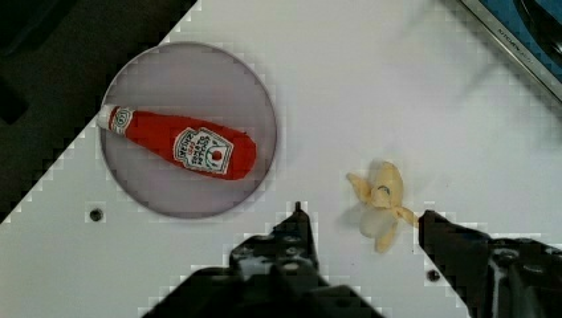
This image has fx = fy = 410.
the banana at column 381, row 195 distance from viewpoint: 58.1 centimetres.
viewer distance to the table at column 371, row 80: 59.0 centimetres.
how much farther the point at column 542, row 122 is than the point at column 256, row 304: 49.4 centimetres.
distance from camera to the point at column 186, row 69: 57.7 centimetres.
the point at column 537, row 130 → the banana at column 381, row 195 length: 25.0 centimetres.
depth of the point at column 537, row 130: 59.8 centimetres.
